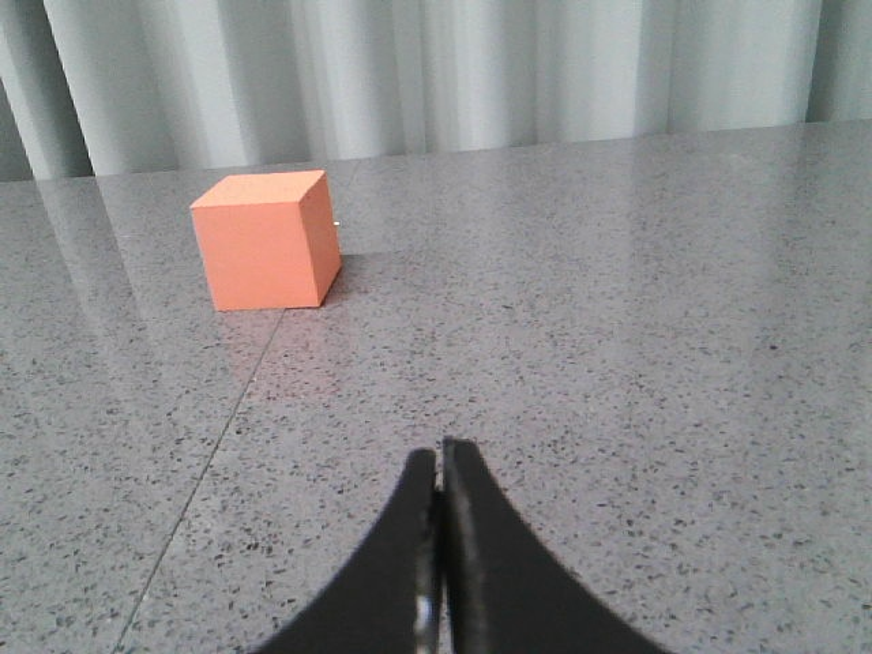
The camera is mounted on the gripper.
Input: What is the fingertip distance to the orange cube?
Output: Roughly 273 mm.
